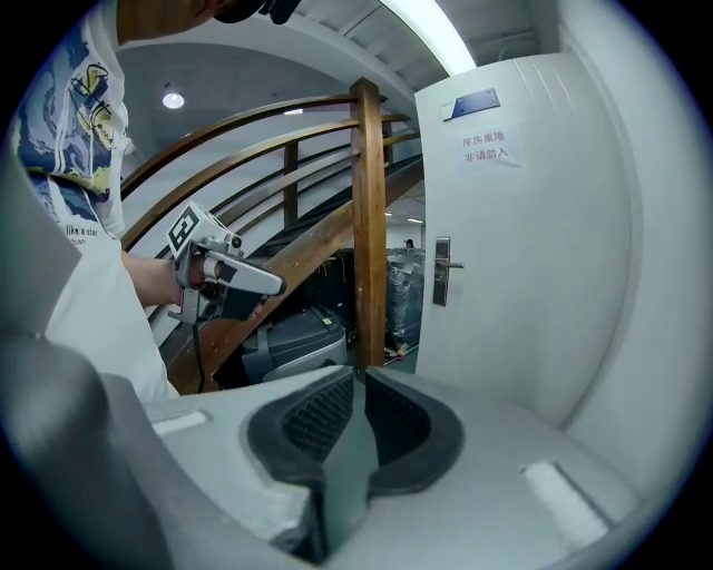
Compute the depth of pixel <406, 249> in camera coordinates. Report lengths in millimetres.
1512
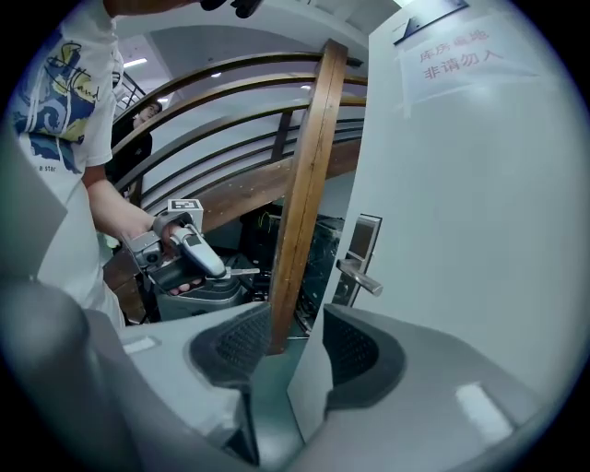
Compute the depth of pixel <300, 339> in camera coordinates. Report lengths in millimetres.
1059
